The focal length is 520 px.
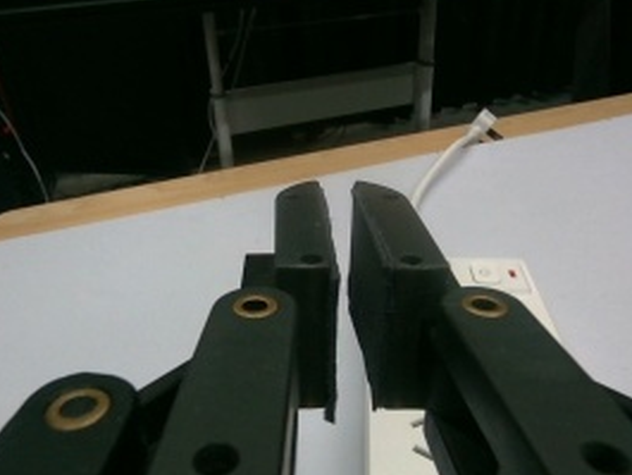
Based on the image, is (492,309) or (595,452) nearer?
(595,452)

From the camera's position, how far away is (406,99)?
1.92m

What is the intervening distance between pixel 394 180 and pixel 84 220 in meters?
0.27

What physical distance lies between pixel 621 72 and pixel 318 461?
62.04 inches

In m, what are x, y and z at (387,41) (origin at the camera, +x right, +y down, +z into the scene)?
(0.303, -0.831, 2.233)

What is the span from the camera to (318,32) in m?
2.16

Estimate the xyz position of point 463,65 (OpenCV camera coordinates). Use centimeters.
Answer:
(69.2, -80.4, 246.8)

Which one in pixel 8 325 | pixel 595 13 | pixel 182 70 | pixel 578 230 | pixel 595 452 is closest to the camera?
pixel 595 452

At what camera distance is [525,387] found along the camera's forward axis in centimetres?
6.1

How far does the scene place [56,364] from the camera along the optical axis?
265mm

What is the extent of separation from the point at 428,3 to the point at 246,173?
1.49 meters

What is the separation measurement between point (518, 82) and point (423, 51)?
3.170 feet

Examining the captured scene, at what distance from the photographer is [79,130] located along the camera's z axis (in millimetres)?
1949

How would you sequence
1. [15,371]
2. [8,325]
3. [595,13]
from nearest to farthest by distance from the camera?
[15,371], [8,325], [595,13]

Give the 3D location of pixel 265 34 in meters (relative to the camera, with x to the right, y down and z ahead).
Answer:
(-0.204, -0.821, 2.116)

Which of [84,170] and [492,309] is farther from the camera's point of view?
[84,170]

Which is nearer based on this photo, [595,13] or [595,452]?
[595,452]

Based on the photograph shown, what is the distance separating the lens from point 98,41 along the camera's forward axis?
1819 millimetres

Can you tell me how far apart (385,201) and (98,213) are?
39.4 centimetres

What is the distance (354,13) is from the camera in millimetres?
2160

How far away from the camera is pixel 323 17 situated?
213.0 centimetres

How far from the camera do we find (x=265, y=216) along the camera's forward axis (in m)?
0.40

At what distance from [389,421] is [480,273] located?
11.0 centimetres
